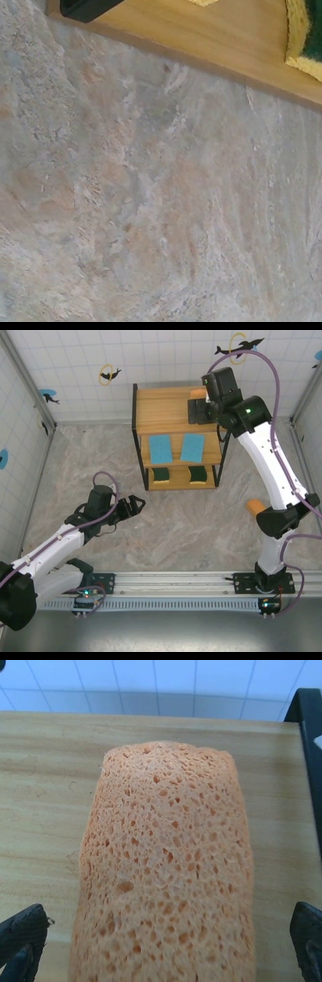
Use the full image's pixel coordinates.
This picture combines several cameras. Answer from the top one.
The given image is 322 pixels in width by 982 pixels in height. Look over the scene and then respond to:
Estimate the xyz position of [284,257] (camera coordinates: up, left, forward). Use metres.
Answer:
(-0.069, -0.088, 0.312)

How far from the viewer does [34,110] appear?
0.607ft

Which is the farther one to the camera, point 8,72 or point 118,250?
point 118,250

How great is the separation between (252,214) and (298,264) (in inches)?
2.68

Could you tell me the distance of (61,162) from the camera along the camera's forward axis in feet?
0.63

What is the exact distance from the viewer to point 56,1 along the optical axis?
18.9 cm

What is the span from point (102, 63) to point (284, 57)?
15.5 cm

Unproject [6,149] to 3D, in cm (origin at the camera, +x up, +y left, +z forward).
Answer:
(0.5, 6.5, 17.4)

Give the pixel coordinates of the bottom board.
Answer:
(234, 31)

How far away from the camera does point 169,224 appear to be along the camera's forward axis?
235 millimetres

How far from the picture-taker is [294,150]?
0.34 metres

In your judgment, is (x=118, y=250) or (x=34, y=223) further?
(x=118, y=250)

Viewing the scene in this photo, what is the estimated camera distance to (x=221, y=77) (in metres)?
0.28

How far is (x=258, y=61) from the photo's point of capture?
0.957ft

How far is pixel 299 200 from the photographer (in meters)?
0.33

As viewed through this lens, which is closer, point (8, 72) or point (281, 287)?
point (8, 72)

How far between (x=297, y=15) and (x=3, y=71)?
0.22 meters

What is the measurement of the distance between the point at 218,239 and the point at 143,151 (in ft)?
0.25
